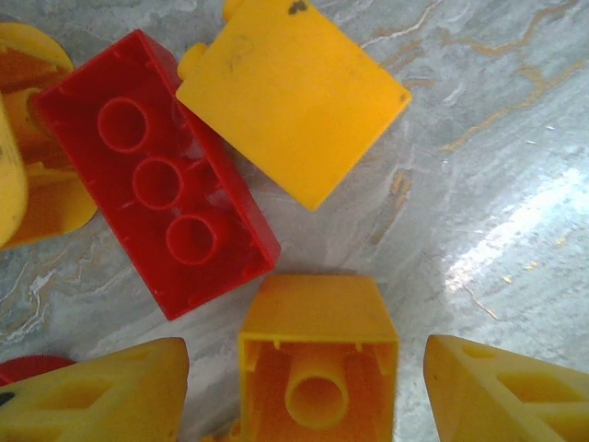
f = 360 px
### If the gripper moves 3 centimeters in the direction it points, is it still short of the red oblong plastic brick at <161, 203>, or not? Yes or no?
no

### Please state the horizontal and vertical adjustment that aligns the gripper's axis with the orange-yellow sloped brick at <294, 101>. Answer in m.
0.002 meters to the left; 0.062 meters up

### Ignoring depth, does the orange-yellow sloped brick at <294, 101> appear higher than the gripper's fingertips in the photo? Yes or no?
yes

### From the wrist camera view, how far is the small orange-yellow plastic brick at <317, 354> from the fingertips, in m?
0.018 meters

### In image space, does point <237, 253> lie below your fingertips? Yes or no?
no

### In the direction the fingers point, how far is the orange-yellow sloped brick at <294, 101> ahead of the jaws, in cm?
0.7 centimeters

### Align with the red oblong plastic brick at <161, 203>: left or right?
left

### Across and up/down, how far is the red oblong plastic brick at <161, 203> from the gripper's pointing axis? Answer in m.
0.036 meters to the left; 0.036 meters up

